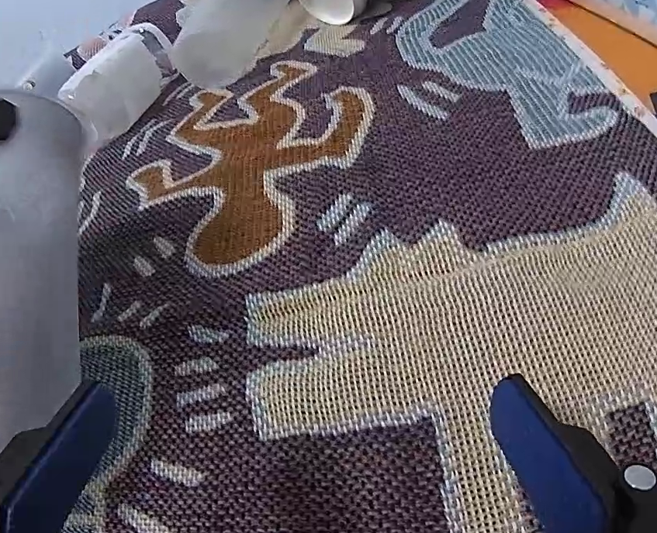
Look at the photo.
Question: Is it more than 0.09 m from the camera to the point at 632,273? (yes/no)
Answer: Yes

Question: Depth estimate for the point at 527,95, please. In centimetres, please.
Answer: 22.7 cm

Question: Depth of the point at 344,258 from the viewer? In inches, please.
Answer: 7.8 in

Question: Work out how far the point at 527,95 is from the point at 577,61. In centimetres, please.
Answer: 4.5 cm

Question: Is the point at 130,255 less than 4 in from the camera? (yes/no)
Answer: No

